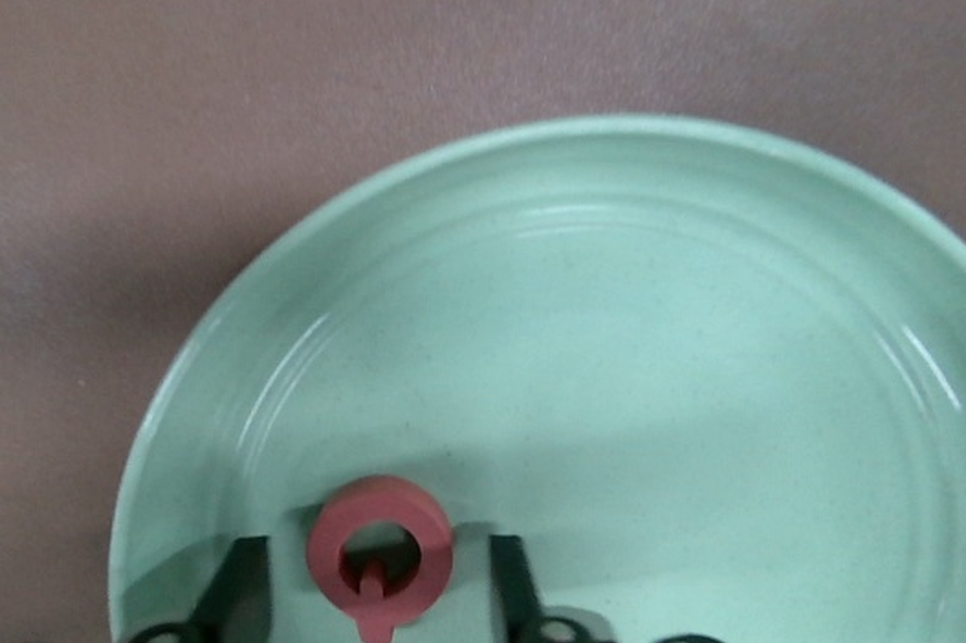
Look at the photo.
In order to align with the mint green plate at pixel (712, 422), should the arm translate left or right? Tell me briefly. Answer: Relative to the gripper, the mint green plate at pixel (712, 422) is on the right.
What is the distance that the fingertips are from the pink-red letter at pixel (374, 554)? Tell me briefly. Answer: The pink-red letter at pixel (374, 554) lies roughly 4mm from the fingertips.
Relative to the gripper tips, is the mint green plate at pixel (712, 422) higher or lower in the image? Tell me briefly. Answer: In the image, the mint green plate at pixel (712, 422) appears higher than the gripper tips.
